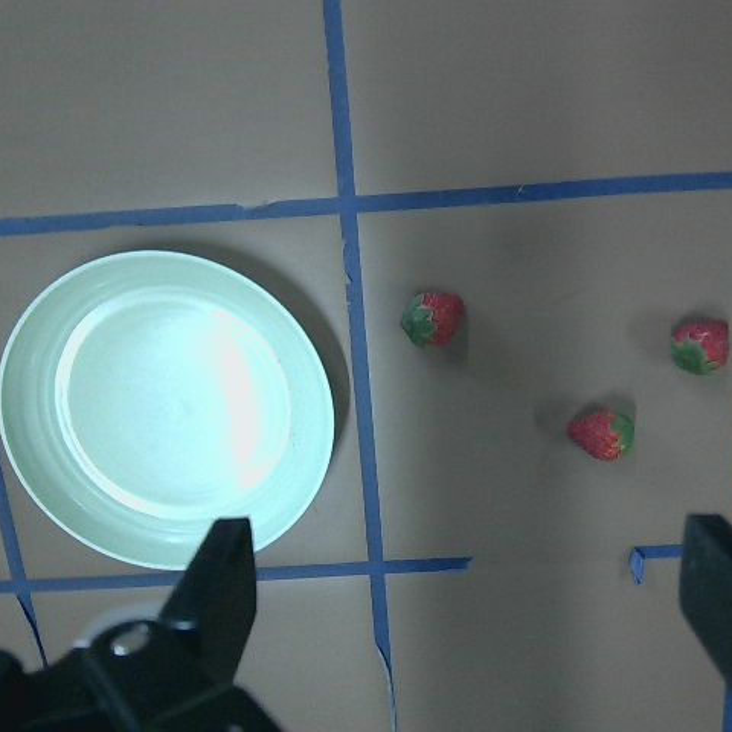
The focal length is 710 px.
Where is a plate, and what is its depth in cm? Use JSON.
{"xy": [163, 392], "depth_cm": 43.7}
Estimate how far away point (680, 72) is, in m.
0.393
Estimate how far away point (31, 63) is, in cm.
39.2
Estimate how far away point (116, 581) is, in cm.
47.7
